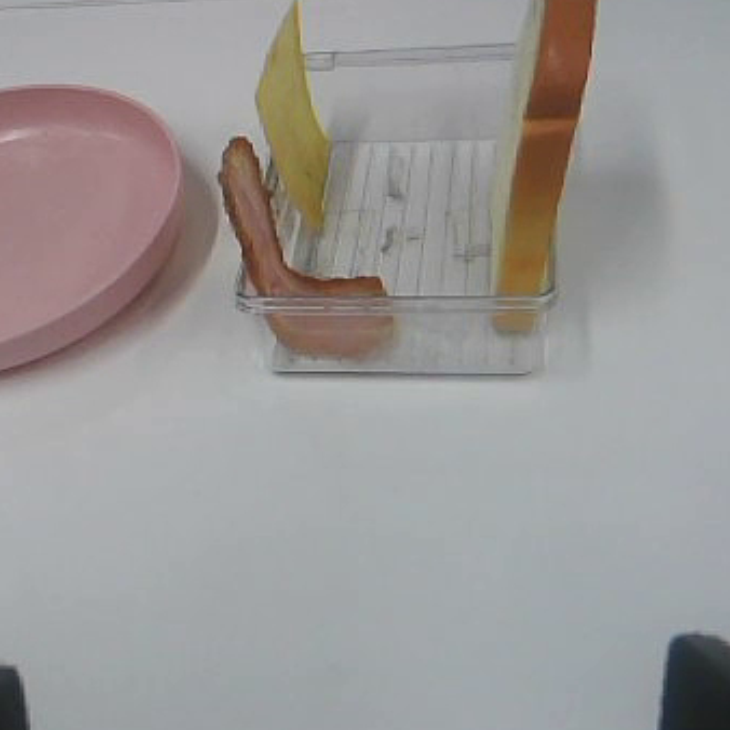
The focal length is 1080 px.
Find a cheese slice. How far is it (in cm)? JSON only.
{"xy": [294, 143], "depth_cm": 52.7}
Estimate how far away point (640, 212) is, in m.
0.526
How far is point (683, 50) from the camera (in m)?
0.609
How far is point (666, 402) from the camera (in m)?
0.448
